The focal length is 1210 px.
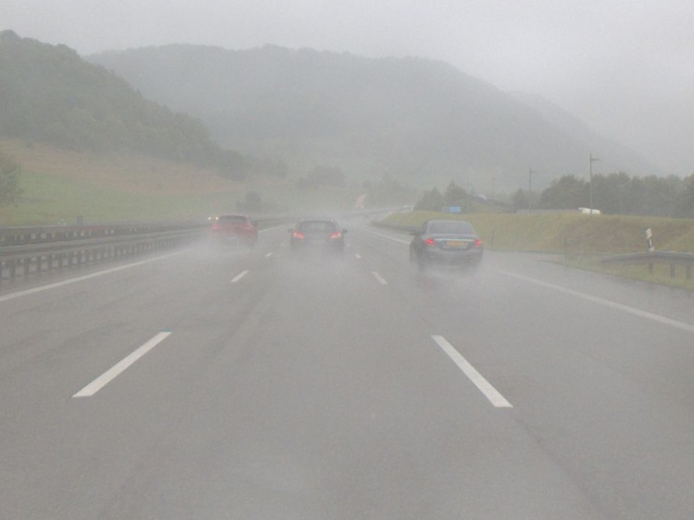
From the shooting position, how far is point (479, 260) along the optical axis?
109 ft

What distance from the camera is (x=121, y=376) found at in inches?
454

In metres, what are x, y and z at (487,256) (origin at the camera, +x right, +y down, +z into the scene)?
(3.86, -0.09, 33.31)

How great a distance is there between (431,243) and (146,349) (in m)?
20.2

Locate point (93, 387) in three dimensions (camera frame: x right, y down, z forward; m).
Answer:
(-2.27, 1.09, 10.91)

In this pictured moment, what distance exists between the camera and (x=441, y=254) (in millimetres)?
33393

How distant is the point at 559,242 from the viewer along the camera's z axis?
58879mm

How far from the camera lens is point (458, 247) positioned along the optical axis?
3344cm

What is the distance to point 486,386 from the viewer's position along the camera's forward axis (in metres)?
11.1

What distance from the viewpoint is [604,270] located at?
1393 inches

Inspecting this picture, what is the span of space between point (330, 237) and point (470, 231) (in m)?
6.01

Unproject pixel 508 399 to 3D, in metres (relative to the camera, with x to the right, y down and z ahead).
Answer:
(1.36, 1.12, 10.27)

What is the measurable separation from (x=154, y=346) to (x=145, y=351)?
46 centimetres

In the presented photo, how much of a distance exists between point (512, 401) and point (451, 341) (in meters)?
4.70

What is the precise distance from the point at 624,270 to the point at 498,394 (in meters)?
24.1

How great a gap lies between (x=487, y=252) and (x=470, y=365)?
20981 mm

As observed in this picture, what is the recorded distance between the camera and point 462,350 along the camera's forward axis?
46.1 feet

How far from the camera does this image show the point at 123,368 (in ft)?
40.4
